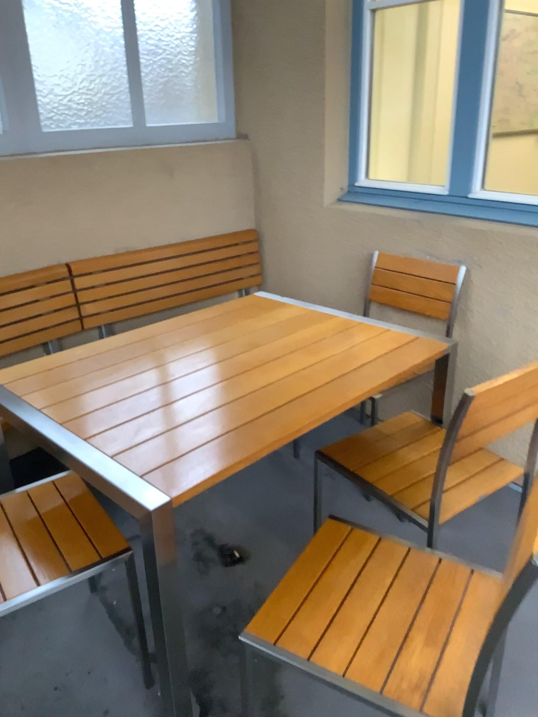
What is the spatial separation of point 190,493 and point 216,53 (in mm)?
2738

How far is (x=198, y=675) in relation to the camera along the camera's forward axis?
1.63 metres

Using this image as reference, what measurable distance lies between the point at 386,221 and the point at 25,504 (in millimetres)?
1832

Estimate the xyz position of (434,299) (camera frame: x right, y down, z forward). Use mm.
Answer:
(679, -208, 2449)

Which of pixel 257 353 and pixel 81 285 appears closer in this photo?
pixel 257 353

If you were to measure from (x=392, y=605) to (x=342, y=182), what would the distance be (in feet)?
6.71

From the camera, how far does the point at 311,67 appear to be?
275cm

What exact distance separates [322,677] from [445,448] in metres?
0.69

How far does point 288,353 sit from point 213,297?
1438 millimetres

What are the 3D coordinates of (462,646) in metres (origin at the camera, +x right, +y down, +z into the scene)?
(0.38, 0.58, 1.17)

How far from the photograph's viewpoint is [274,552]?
209 cm

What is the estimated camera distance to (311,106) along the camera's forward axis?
282cm

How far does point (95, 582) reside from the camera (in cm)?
194

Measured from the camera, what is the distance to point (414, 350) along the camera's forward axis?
72.7 inches

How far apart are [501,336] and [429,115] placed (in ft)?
4.96

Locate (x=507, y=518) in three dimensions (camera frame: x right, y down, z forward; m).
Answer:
(0.89, 0.62, 2.23)

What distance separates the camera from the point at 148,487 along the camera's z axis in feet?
3.96

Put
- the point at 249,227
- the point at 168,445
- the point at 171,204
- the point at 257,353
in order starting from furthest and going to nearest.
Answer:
1. the point at 249,227
2. the point at 171,204
3. the point at 257,353
4. the point at 168,445

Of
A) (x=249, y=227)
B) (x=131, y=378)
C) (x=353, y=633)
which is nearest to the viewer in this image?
(x=353, y=633)

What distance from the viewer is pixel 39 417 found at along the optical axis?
4.94 feet

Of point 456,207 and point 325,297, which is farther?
point 325,297

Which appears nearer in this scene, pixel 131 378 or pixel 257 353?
pixel 131 378

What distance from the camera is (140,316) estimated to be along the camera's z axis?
2.93 m
